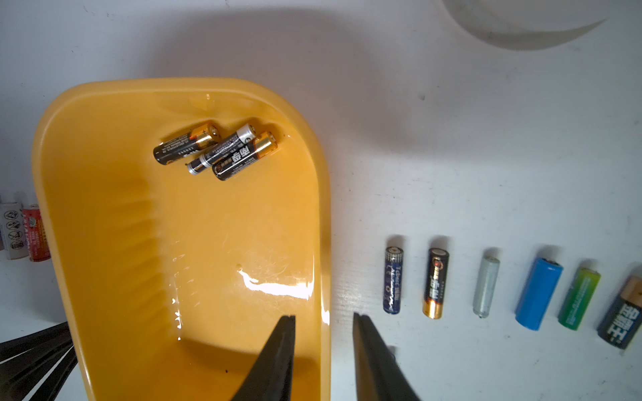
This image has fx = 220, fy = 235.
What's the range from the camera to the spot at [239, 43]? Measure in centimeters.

Maybe 15.8 cm.

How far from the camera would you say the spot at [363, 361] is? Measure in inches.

I'd say 3.1 in.

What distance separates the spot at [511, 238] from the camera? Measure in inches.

Estimated at 6.5 in.

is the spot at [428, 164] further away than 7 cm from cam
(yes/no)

yes

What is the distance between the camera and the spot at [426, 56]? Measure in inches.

5.8 in.

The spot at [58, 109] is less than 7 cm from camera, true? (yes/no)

no

